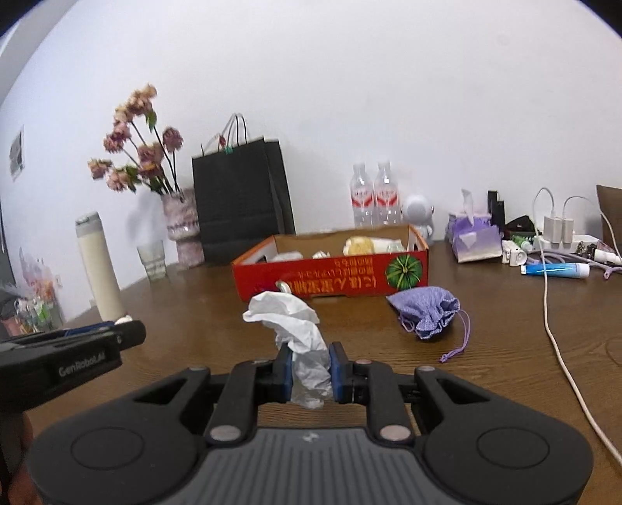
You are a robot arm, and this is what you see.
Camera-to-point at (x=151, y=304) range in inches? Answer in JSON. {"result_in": 22.5}
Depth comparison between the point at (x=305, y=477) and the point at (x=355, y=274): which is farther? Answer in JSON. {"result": "point at (x=355, y=274)"}
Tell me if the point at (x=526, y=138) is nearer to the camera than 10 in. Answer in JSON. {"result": false}
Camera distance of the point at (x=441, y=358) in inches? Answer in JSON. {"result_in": 10.7}
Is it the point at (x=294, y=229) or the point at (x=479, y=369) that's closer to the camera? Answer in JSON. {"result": "point at (x=479, y=369)"}
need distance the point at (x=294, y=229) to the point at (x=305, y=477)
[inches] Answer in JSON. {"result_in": 32.2}
